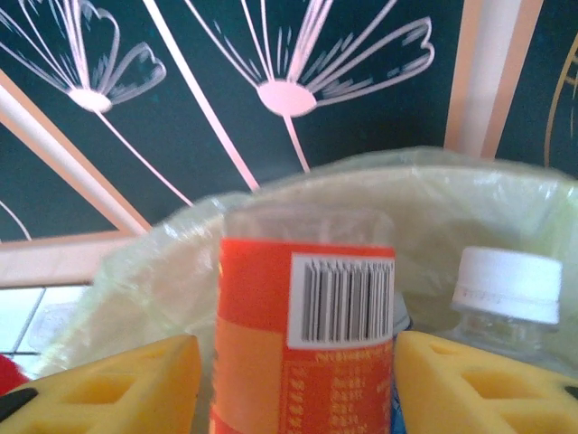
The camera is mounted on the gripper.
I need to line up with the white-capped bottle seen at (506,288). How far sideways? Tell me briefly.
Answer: For the white-capped bottle seen at (506,288): 0.072m to the right.
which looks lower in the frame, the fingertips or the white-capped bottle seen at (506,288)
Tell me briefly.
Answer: In the frame, the fingertips appear lower than the white-capped bottle seen at (506,288).
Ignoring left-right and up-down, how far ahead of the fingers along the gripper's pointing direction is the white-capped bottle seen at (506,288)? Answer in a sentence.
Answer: It's 0.029m.
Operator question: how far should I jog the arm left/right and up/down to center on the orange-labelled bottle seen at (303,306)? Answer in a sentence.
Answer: Shift it 0.001m to the right and 0.019m up.
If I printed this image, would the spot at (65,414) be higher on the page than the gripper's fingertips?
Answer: No.
